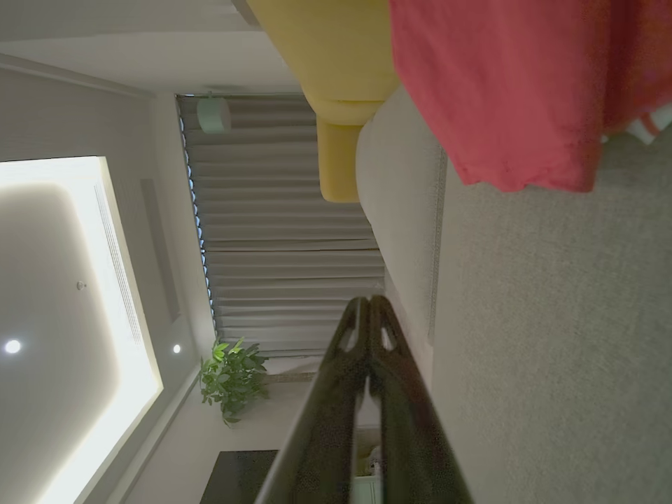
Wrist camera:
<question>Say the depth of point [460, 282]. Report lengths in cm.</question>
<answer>30</answer>
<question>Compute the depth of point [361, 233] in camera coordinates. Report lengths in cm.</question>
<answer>380</answer>
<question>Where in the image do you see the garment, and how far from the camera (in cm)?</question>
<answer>[533, 84], 13 cm</answer>
